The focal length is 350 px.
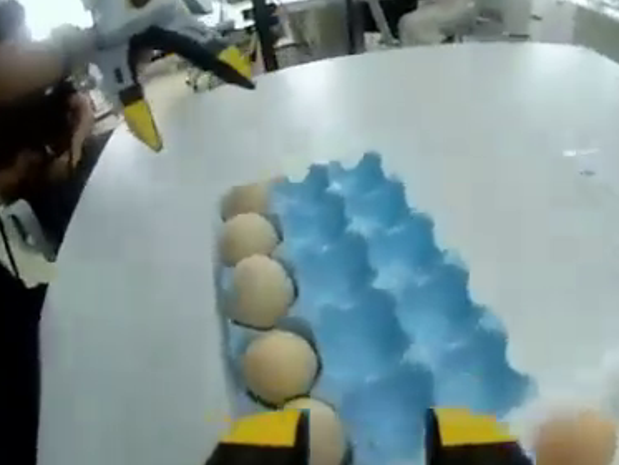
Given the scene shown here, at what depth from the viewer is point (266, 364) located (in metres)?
0.158

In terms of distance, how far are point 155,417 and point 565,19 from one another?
3516 mm

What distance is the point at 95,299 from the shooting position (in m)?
0.272

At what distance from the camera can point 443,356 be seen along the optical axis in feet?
0.534

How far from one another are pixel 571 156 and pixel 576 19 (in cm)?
299.4

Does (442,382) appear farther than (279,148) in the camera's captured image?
No

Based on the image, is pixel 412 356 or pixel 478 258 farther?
pixel 478 258

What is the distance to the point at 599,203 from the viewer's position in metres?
0.247

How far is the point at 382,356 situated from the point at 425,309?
39 millimetres

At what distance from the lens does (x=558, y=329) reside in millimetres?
178

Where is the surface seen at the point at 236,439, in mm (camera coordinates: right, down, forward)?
(-23, 57, 84)

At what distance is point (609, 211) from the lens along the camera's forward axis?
237mm

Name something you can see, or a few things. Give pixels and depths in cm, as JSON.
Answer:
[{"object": "delivered egg", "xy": [319, 439], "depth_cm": 12.9}, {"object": "blue egg tray", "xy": [389, 319], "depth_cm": 18.3}]

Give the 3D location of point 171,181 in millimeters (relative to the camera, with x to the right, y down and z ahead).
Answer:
(-162, -59, 384)

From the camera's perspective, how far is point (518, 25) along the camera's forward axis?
233.6 centimetres

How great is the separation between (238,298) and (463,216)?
18.8 centimetres

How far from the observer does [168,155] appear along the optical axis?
43.8 cm

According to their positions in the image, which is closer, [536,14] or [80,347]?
[80,347]
